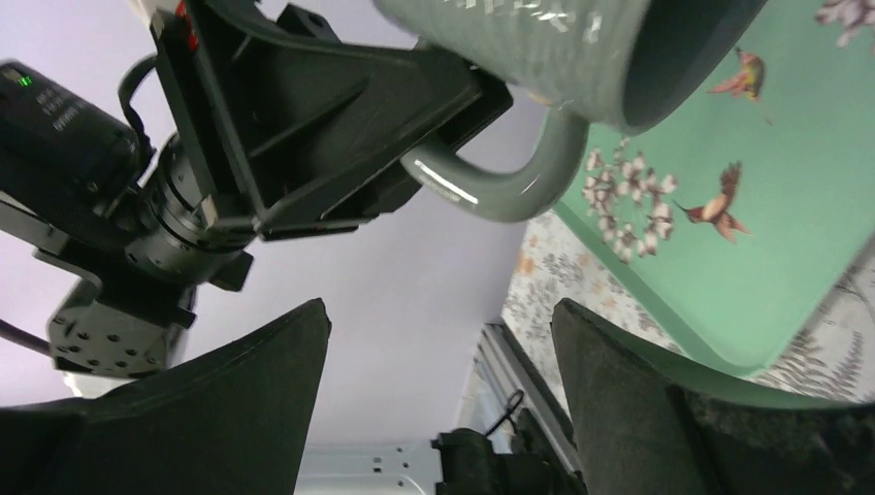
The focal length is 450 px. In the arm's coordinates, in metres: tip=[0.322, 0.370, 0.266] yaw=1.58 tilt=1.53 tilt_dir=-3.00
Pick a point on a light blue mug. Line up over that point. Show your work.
Light blue mug: at (612, 57)
Where the gripper would land: right of the picture
Gap right in the picture ≈ 0.092 m, after correcting for the viewing angle (in raw pixels, the point is left of the landing spot)
Gap up in the picture ≈ 0.010 m
Picture right, in the arm's axes = (cos(yaw), sin(yaw)) = (cos(1.58), sin(1.58)) = (-0.009, 1.000)
Picture up, in the arm's axes = (-sin(yaw), cos(yaw)) = (-1.000, -0.009)
Move = gap right × picture right + gap up × picture up = 0.092 × (-0.009, 1.000) + 0.010 × (-1.000, -0.009) = (-0.011, 0.092) m
Target = tip + move = (0.322, 0.370) + (-0.011, 0.092) = (0.311, 0.462) m
Distance to move = √((-0.011)² + 0.092²) = 0.093 m
Already lined up (within 0.02 m)? 0.093 ≥ 0.02, so no
